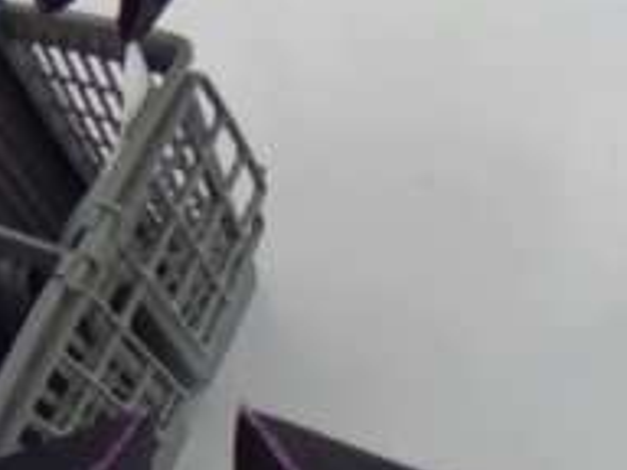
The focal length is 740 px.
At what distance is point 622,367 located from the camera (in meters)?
0.241

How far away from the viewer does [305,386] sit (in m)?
0.250

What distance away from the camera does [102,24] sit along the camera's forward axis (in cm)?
18.2

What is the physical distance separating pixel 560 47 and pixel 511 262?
0.369ft

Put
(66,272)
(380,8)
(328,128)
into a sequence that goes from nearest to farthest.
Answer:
(66,272)
(328,128)
(380,8)

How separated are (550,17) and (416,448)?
20.6 cm

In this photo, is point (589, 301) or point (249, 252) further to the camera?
point (589, 301)

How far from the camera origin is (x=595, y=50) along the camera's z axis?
31.2 centimetres

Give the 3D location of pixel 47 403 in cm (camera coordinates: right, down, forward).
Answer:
(-5.8, 3.7, 15.2)

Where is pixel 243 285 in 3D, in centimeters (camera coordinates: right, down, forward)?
(-2.3, 1.7, 24.8)

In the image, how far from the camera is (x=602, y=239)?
0.872 feet

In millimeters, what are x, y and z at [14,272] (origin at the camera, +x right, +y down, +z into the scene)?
(-76, 9, 177)

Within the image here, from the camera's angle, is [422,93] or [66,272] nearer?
[66,272]

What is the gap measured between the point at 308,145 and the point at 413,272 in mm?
71

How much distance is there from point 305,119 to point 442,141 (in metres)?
0.058

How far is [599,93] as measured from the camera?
0.983 ft

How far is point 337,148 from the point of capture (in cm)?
29.7

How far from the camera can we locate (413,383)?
0.246 metres

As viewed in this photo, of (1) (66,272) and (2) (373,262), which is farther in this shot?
(2) (373,262)

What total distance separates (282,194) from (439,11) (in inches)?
4.76

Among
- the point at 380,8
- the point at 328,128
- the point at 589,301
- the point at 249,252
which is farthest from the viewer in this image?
the point at 380,8

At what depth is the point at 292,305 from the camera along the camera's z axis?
265 mm

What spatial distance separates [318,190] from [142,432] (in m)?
0.199
